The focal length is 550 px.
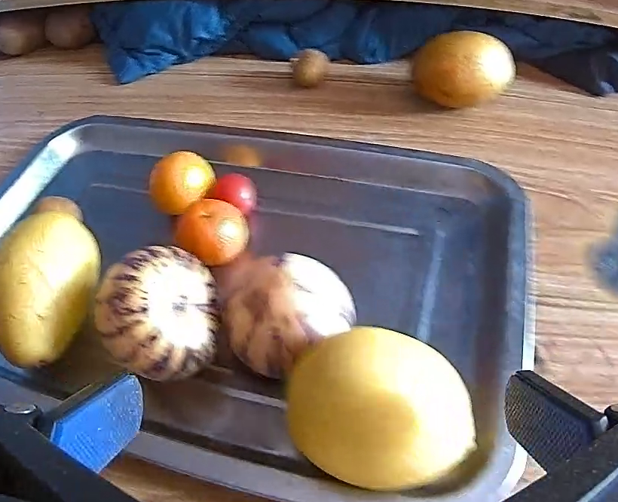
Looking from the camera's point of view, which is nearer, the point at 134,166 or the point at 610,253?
the point at 610,253

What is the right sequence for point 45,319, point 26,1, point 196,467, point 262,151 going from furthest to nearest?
point 26,1 → point 262,151 → point 45,319 → point 196,467

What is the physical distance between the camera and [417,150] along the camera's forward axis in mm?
311

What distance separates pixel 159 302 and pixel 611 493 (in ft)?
0.55

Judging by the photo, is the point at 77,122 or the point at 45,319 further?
the point at 77,122

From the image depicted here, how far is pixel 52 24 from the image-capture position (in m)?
0.45

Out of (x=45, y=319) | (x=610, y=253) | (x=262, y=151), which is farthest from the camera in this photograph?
(x=262, y=151)

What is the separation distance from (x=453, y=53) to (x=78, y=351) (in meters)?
0.27

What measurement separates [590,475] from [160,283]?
0.553 feet

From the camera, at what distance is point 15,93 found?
421mm

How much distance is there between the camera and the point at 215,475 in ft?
0.61

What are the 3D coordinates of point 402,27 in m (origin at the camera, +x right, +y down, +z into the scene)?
(0.069, -0.166, 0.395)

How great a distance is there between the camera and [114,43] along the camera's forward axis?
1.423 ft

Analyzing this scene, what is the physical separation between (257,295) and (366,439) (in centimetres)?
6.9

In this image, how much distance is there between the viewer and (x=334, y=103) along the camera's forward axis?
376mm

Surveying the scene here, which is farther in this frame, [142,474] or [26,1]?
[26,1]

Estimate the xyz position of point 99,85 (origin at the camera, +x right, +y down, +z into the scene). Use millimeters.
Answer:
(-168, -132, 418)

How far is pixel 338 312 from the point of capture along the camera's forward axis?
0.21 meters

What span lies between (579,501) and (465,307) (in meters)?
0.19

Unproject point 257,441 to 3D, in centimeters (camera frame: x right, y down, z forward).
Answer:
(-2.0, 7.3, 20.9)

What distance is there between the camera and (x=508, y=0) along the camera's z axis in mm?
349

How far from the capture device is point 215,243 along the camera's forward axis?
260mm

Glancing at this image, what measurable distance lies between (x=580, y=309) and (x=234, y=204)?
17.9 cm
